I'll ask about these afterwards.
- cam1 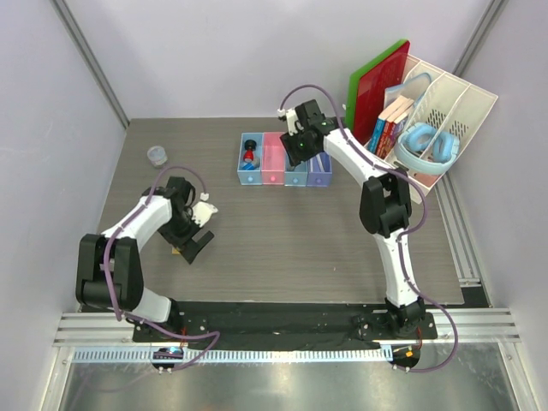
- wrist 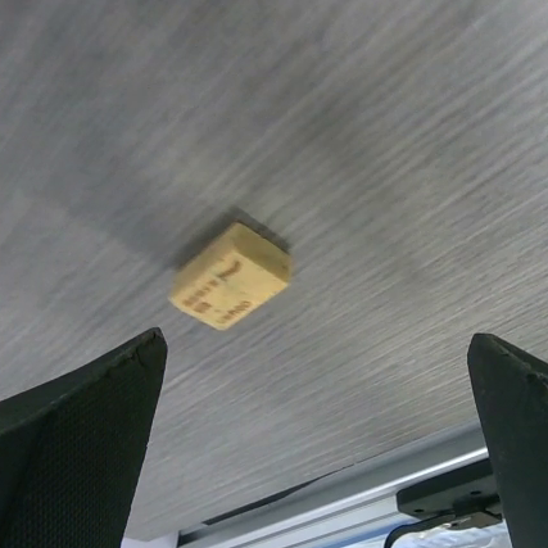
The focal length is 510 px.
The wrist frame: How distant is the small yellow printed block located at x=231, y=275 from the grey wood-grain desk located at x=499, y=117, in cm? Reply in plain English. Roughly 8.3 cm.
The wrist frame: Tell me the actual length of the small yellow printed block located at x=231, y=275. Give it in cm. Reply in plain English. Probably 3.5 cm.
